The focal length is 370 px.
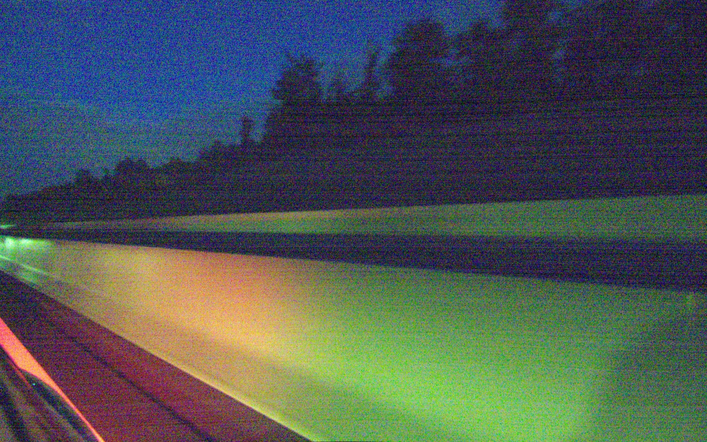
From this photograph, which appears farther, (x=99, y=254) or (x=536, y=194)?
(x=536, y=194)

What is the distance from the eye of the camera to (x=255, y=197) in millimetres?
47845

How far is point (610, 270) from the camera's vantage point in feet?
8.76

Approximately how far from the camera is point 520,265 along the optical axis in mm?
3276

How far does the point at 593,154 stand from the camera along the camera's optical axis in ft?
80.9

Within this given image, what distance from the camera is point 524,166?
2714cm

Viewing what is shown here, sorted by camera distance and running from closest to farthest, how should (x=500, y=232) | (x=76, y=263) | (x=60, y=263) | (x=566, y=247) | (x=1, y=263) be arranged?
(x=566, y=247)
(x=500, y=232)
(x=76, y=263)
(x=60, y=263)
(x=1, y=263)

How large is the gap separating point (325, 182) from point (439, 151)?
12841mm

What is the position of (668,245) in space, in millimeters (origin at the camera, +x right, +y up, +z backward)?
(2446, -190, -2805)

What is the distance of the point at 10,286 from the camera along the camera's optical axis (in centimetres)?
1005

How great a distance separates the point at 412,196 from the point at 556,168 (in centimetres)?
1059

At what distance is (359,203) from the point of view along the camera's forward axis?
33.1 m

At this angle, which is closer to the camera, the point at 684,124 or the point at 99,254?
the point at 99,254

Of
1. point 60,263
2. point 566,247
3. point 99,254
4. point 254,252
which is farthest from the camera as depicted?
point 60,263

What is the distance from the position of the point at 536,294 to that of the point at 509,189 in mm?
25907

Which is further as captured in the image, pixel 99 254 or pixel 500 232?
pixel 99 254

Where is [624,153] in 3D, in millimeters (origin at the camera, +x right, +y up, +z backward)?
(17553, 4115, -23329)

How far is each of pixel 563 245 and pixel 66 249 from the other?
9157 millimetres

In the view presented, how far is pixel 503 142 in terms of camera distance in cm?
3176

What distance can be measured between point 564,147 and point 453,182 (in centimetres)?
815

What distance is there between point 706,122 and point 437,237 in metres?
28.3

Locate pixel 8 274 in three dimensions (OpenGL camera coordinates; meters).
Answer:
(-10.88, -1.70, -11.78)

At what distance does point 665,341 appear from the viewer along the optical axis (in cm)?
150
